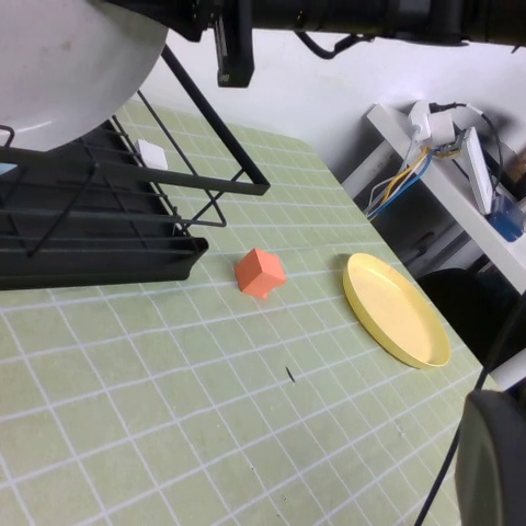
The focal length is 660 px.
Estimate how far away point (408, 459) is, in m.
0.706
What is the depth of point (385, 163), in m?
1.373
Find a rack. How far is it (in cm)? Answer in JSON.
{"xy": [52, 230], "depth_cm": 47.9}
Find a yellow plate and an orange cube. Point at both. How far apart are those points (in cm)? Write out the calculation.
Yellow plate: pixel (395, 308), depth ~ 94.9 cm
Orange cube: pixel (260, 273), depth ~ 70.2 cm
Difference in the image plane ~ 20.1 cm
Depth difference = 94.9 - 70.2 = 24.7 cm
Straight-line distance = sqrt(difference in the image plane**2 + depth difference**2) = sqrt(20.1**2 + 24.7**2) = 31.8 cm
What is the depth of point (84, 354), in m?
0.509
